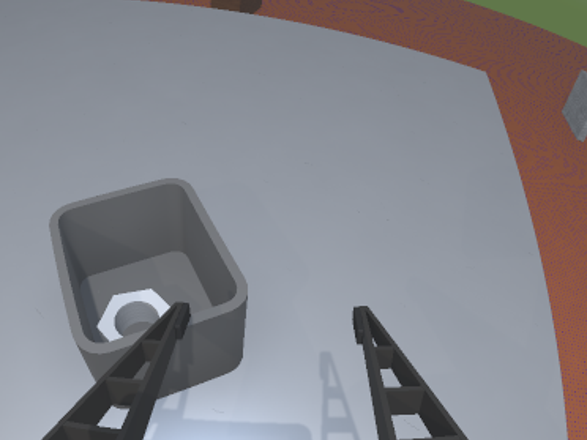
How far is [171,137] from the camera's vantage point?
1.279ft

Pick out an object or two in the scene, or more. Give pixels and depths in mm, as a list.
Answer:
- nut [130, 313]: 238 mm
- bin [158, 257]: 285 mm

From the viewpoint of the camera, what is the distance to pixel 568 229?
1393 mm

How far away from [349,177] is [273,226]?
0.304ft

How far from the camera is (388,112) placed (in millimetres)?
478

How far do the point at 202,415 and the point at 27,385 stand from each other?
10.2cm

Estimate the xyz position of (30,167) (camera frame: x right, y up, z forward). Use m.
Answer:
(-0.224, 0.046, 0.338)

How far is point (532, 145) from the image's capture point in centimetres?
179.6

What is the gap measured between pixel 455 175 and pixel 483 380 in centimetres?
21.5

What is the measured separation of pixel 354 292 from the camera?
0.29m

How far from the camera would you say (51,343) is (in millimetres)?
230

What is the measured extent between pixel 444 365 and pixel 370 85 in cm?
36.6

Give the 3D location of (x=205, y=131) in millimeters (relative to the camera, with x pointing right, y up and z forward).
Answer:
(-80, 81, 403)

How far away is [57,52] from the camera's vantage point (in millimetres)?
508

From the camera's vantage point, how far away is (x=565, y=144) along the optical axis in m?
1.89
